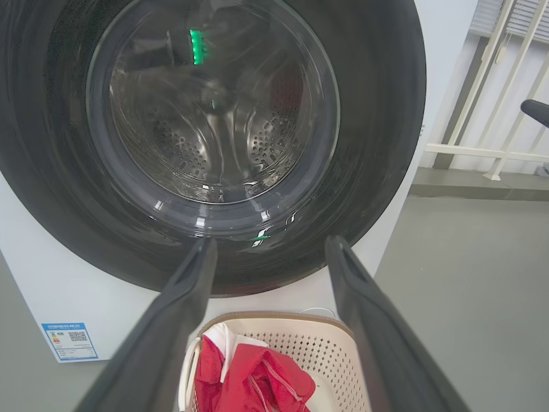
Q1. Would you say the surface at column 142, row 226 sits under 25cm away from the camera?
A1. no

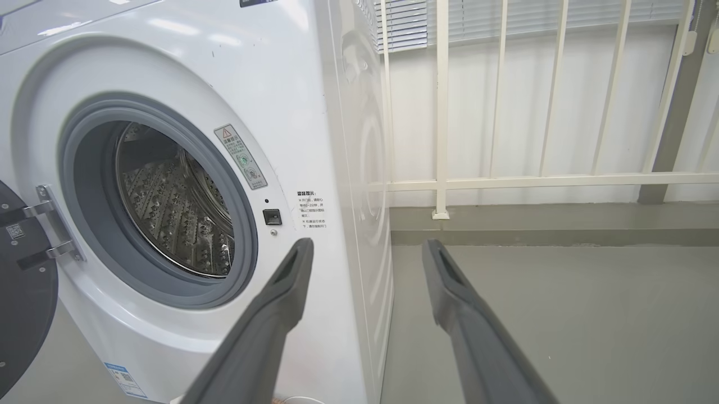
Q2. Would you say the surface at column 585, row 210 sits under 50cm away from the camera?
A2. no

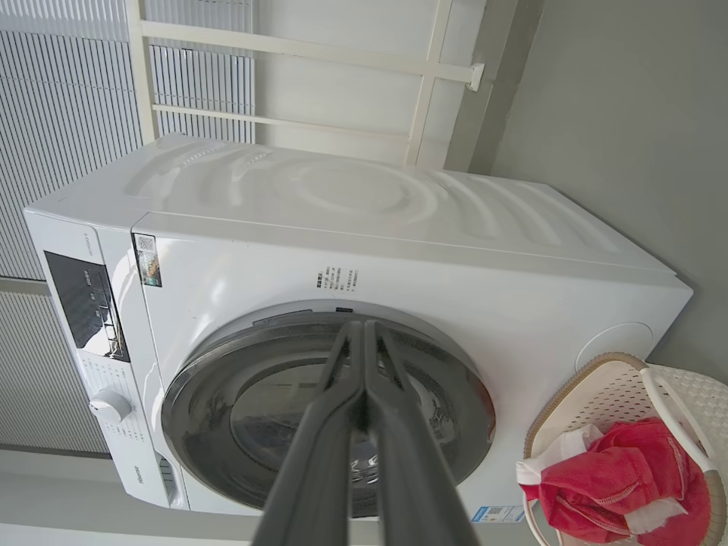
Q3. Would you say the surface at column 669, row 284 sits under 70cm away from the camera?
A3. yes

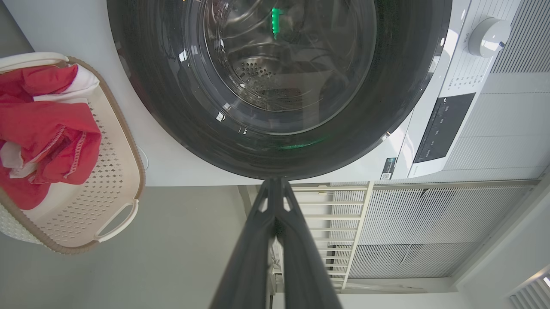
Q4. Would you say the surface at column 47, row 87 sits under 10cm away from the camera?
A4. no

